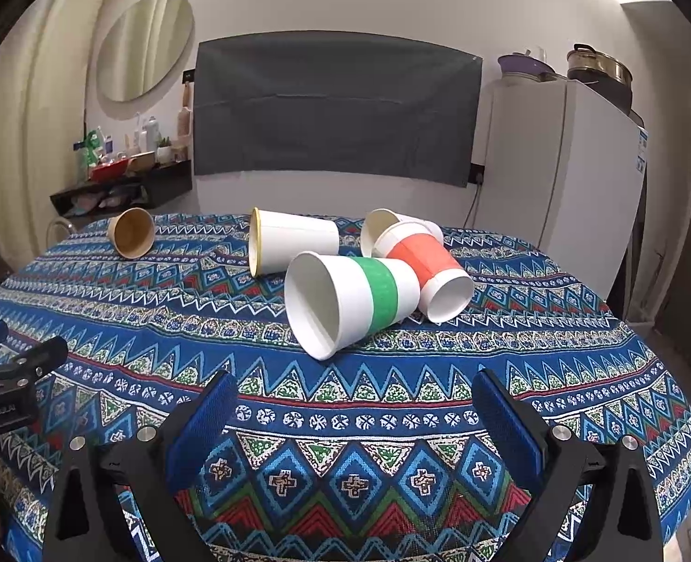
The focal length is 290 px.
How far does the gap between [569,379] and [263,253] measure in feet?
1.028

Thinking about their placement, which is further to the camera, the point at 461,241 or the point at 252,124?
the point at 252,124

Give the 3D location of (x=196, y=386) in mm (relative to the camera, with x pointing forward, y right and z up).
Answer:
(167, -101, -71)

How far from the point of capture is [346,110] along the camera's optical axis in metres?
0.956

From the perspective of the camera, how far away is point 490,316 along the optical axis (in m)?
0.269

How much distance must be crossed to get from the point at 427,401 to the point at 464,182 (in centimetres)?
114.5

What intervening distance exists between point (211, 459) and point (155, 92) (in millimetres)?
1399

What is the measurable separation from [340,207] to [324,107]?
16.46 inches

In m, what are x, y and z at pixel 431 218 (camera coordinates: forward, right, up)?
(1.175, 0.367, 0.271)

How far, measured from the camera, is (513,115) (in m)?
0.810

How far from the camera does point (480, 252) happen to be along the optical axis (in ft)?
1.388

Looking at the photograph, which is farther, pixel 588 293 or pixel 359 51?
pixel 359 51

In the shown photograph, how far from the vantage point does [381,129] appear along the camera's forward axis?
99.6 cm

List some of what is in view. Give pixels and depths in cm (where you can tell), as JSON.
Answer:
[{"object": "small white cup", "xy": [381, 228]}, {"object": "red-banded cup", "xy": [427, 270], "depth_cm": 24.1}, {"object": "green-banded cup", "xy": [352, 303], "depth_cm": 17.9}, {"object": "plain white cup", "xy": [292, 245], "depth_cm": 28.6}, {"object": "patterned tablecloth", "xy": [119, 317], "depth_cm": 21.5}]

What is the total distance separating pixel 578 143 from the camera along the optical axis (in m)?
0.532

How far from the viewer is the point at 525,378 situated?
19.2 centimetres

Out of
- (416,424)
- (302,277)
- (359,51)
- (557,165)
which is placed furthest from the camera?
(359,51)

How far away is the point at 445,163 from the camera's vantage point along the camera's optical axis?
1.064 metres
